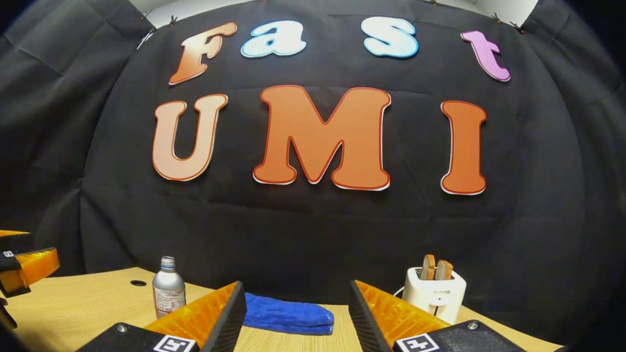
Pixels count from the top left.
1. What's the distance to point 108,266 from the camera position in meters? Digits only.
0.589
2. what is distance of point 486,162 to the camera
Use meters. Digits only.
0.575
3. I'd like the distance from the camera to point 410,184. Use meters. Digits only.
0.621
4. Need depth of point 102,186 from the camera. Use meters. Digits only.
0.682
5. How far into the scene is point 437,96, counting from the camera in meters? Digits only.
0.620
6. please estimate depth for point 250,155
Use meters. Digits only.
0.675
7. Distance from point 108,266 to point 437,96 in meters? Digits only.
1.369
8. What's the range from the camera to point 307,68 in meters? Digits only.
0.708
